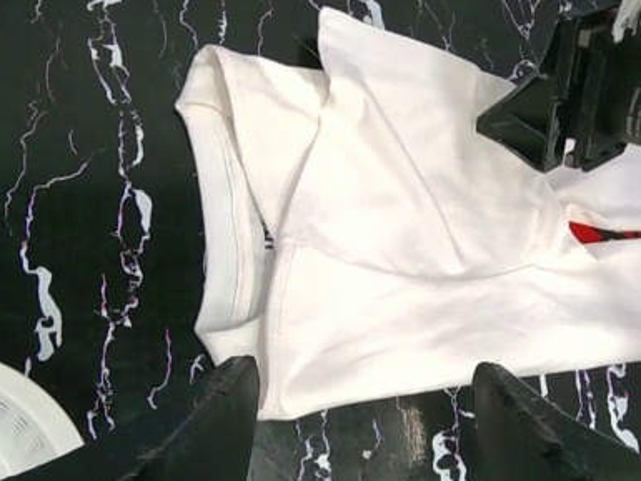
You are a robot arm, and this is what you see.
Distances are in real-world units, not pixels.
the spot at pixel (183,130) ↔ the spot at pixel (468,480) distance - 30.5 centimeters
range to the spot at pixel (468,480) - 43.7 centimeters
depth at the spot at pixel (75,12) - 42.7 centimeters
